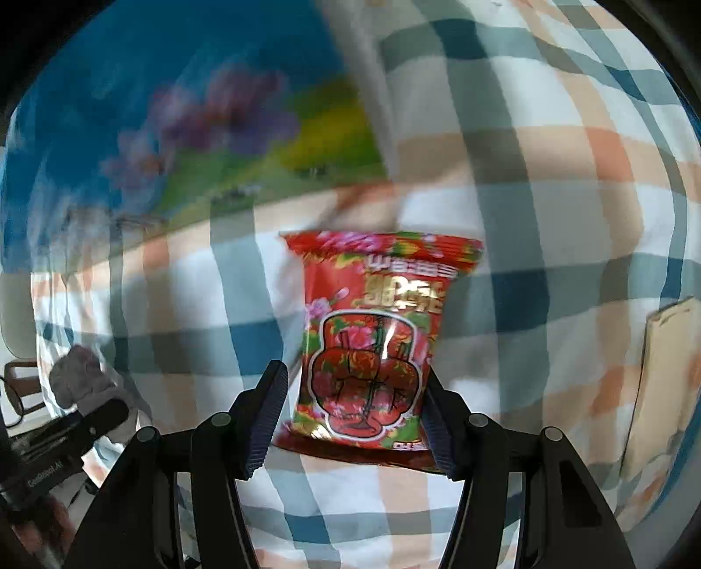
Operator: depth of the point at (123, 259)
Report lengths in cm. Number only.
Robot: 15
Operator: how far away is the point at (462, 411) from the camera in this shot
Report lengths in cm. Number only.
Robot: 8
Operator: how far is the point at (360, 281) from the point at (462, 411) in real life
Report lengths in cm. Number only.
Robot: 6
